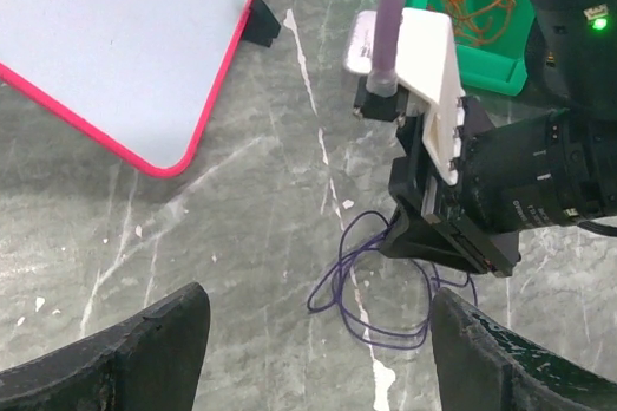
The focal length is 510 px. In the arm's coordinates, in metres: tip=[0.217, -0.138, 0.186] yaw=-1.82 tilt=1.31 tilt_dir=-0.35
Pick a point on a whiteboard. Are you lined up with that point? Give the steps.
Whiteboard: pixel (103, 26)
Where the gripper would land if lowered straight down: (221, 372)
Error right in the picture ≈ -0.095 m
Error up in the picture ≈ 0.169 m
Picture right, in the arm's axes = (cos(yaw), sin(yaw)) = (cos(-1.82), sin(-1.82)) = (-0.247, -0.969)
Picture up, in the arm's axes = (-sin(yaw), cos(yaw)) = (0.969, -0.247)
Move = error right * picture right + error up * picture up = -0.095 * (-0.247, -0.969) + 0.169 * (0.969, -0.247) = (0.187, 0.050) m
Goal = tip + move = (0.217, -0.138) + (0.187, 0.050) = (0.404, -0.088) m
Distance to move = sqrt(0.187^2 + 0.050^2) = 0.194 m
Lined up (within 0.02 m)? 0.194 >= 0.02, so no
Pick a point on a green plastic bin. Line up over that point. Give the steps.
Green plastic bin: pixel (492, 64)
Where the gripper would land if lowered straight down: (221, 372)
Error right in the picture ≈ 0.187 m
Error up in the picture ≈ 0.252 m
Picture right, in the arm's axes = (cos(yaw), sin(yaw)) = (cos(-1.82), sin(-1.82)) = (-0.247, -0.969)
Picture up, in the arm's axes = (-sin(yaw), cos(yaw)) = (0.969, -0.247)
Move = error right * picture right + error up * picture up = 0.187 * (-0.247, -0.969) + 0.252 * (0.969, -0.247) = (0.198, -0.243) m
Goal = tip + move = (0.217, -0.138) + (0.198, -0.243) = (0.415, -0.381) m
Distance to move = sqrt(0.198^2 + (-0.243)^2) = 0.313 m
Lined up to begin with (within 0.02 m)? 0.313 >= 0.02, so no
